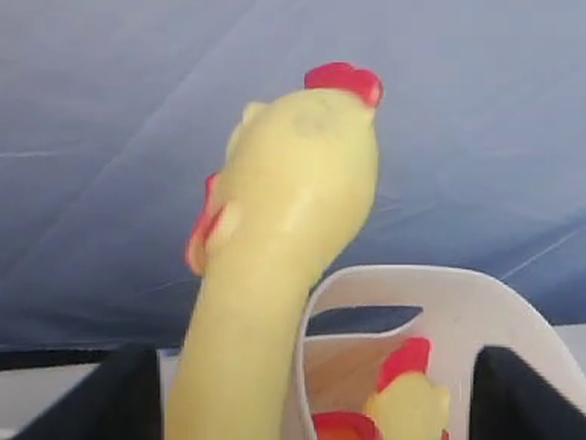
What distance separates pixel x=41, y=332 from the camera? 26 inches
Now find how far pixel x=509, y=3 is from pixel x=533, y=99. 5 inches
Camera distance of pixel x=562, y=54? 20 inches
